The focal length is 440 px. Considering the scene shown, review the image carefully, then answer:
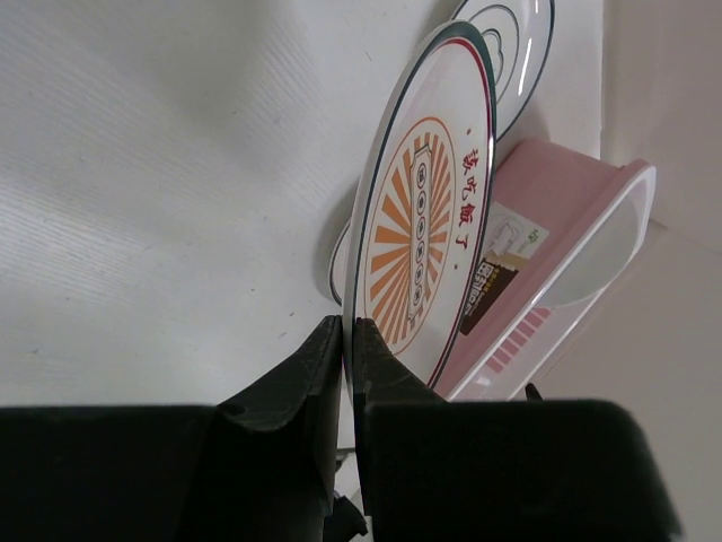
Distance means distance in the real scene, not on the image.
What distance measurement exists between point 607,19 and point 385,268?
0.544 m

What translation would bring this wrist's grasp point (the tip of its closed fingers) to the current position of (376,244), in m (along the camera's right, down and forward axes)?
(0.010, -0.028, 0.010)

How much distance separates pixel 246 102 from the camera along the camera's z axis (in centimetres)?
28.5

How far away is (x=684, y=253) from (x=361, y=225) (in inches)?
36.93

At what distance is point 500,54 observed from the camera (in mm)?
422

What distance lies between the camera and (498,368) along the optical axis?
0.743 metres

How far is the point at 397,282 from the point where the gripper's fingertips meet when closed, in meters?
0.042

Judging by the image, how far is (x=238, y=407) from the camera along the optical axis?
0.075 m

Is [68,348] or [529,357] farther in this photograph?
[529,357]

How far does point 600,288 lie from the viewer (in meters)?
0.460

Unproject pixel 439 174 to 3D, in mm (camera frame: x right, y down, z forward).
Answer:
(30, -41, 175)

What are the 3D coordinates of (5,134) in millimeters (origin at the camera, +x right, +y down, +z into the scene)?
(-177, -70, 215)

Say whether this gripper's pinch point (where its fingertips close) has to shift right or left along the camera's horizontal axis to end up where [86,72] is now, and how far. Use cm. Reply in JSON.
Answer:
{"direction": "left", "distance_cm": 13.4}

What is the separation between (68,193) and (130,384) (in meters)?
0.183

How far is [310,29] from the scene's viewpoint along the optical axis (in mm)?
285

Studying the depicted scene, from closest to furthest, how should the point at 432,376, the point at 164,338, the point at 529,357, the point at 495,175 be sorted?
the point at 432,376
the point at 164,338
the point at 495,175
the point at 529,357

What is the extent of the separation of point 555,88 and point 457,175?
44.4cm

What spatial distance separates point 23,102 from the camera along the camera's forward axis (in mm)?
212

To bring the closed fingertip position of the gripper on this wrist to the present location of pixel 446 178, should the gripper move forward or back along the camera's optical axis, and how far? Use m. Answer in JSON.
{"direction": "forward", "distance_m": 0.031}

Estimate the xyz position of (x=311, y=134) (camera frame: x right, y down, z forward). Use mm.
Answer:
(-40, -109, 337)

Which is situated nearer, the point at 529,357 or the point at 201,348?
the point at 201,348

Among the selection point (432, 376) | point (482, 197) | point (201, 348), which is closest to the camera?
point (482, 197)

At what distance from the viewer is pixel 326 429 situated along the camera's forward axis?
95 millimetres

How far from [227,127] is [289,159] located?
6.0cm

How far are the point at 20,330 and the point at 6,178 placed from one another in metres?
0.105

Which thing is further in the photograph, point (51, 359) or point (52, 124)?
point (51, 359)

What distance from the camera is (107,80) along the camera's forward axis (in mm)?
228
